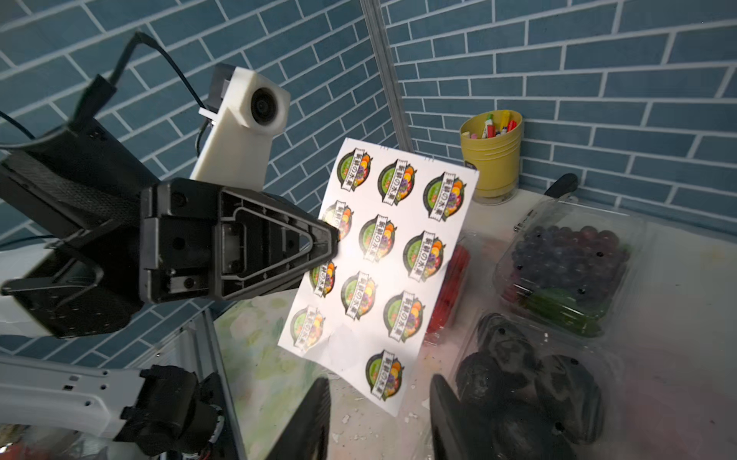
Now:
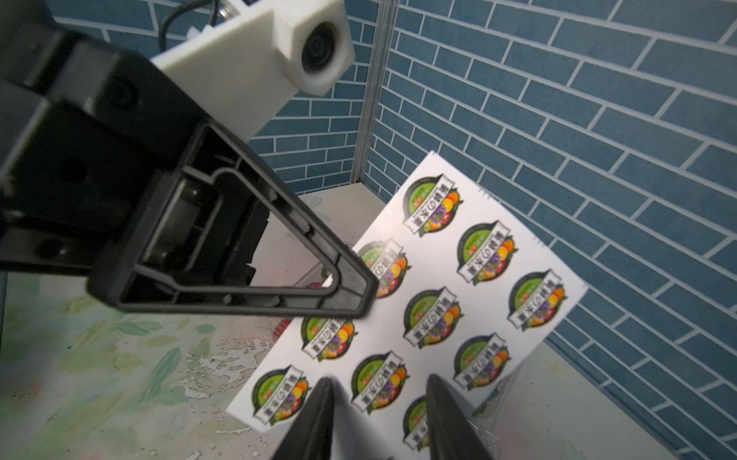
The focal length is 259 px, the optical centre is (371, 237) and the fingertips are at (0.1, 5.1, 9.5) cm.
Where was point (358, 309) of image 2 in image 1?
[329, 251]
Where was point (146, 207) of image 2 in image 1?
[215, 247]
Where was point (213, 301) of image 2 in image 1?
[260, 280]
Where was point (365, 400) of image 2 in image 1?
[353, 310]
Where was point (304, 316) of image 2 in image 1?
[307, 269]
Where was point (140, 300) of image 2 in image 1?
[230, 292]
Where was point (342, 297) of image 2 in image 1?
[319, 248]
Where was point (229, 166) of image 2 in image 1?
[239, 206]
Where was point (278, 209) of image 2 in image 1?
[271, 217]
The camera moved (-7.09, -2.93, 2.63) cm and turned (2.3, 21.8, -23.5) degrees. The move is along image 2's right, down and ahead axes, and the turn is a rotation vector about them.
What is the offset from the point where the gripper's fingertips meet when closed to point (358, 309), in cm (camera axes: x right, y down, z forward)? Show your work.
Match in image 1: (329, 251)
Lens distortion: small
Without the rotation = (329, 251) rotated by (-2.3, -21.8, 23.5) degrees = (213, 221)
Parallax in x = 213 - 358 = -145 px
Pixels from centre = 213 - 371 = -158 px
Depth = (focal length * move right - pixels from centre * move ahead) / parallax = (259 * (-7.09) - (-158) * 2.63) / (-145) = (-1836.31 - (-415.54)) / (-145) = -1420.77 / (-145) = 9.8 cm
Right of the camera ≈ -0.5 cm
Down from the camera ≈ 2.5 cm
From the fingertips = (right, down, depth) - fingertips = (-0.5, 2.5, 9.8) - (0.1, 5.1, 9.5) = (-0.6, -2.6, 0.3) cm
Between the fingers? no
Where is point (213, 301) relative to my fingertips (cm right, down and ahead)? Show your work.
Match in image 1: (260, 280)
Lens distortion: small
Without the rotation = (260, 280) rotated by (-2.3, -21.8, 23.5) degrees = (99, 218)
Parallax in x = 99 - 213 = -114 px
Pixels from centre = 99 - 371 = -272 px
Depth = (focal length * move right - pixels from centre * move ahead) / parallax = (259 * (-7.09) - (-272) * 2.63) / (-114) = (-1836.31 - (-715.36)) / (-114) = -1120.95 / (-114) = 9.8 cm
Right of the camera = (x - centre x) * depth / focal length = (213 - 371) * 9.8 / 259 = -6.0 cm
Down from the camera = (y - centre y) * depth / focal length = (301 - 237) * 9.8 / 259 = 2.4 cm
From the fingertips = (right, down, depth) - fingertips = (-6.0, 2.4, 9.8) - (0.1, 5.1, 9.5) = (-6.1, -2.7, 0.3) cm
Between the fingers? no
